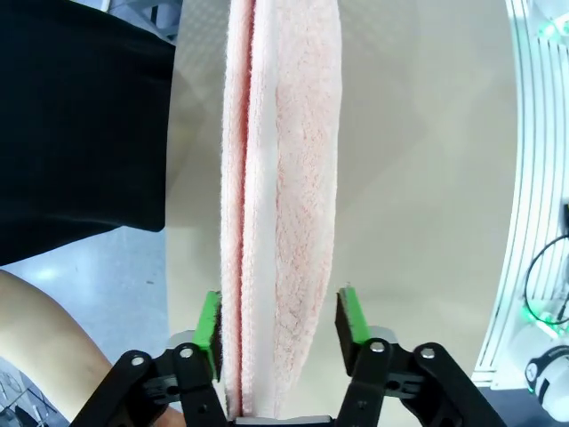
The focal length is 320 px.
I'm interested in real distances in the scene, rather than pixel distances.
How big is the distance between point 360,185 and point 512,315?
487mm

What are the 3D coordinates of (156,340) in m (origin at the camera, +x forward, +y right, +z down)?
(1.737, -0.758, 0.725)

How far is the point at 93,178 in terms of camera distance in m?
0.41

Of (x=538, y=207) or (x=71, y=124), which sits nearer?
(x=71, y=124)

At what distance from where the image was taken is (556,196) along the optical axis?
522 mm

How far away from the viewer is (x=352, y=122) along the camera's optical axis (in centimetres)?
47.3

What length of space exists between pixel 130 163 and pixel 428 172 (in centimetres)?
46.8

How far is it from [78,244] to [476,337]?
2.12m

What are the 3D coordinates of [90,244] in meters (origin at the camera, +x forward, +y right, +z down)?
(1.757, -1.202, 0.157)

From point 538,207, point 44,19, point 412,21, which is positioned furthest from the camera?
point 538,207

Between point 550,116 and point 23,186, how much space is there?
3.075ft

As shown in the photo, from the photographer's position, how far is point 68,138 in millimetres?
353

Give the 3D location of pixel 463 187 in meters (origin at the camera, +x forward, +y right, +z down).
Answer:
(0.446, 0.279, -0.049)

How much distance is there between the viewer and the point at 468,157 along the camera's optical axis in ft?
1.44

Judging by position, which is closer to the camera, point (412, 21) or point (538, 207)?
point (412, 21)

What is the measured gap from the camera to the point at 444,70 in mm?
426

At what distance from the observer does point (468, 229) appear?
0.45 meters

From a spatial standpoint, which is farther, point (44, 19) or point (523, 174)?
point (523, 174)

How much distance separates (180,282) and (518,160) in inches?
28.40

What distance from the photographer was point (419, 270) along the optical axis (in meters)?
0.48

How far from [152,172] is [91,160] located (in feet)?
0.45

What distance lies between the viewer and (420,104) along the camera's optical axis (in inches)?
17.51

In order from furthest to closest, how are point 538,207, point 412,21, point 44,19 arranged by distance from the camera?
1. point 538,207
2. point 412,21
3. point 44,19
